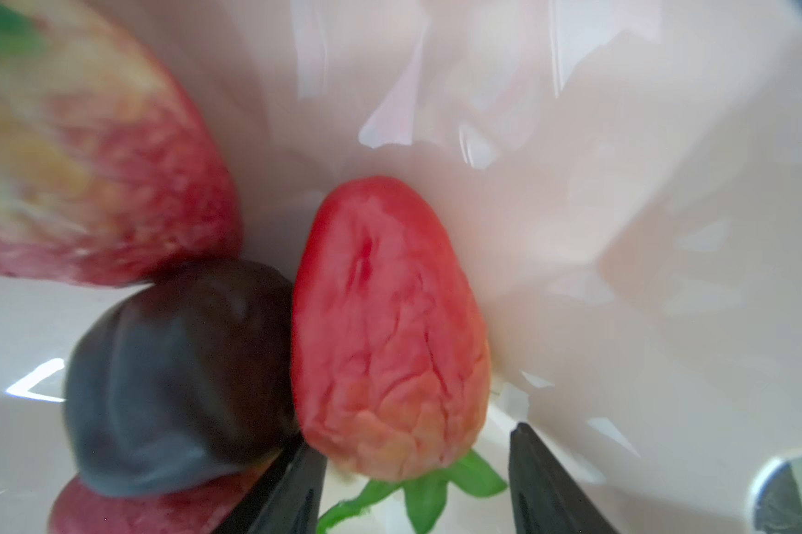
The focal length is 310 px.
Prompt: Which way would a fan aimed from the blurred mottled red fruit located at (90, 158) at the red strawberry located at (386, 329) push the air, left or right as seen by the camera?
Response: right

Prompt: Sliding the camera sideways to get the blurred mottled red fruit located at (90, 158) out of the shot quickest, which way should it move, right or left?
Response: right

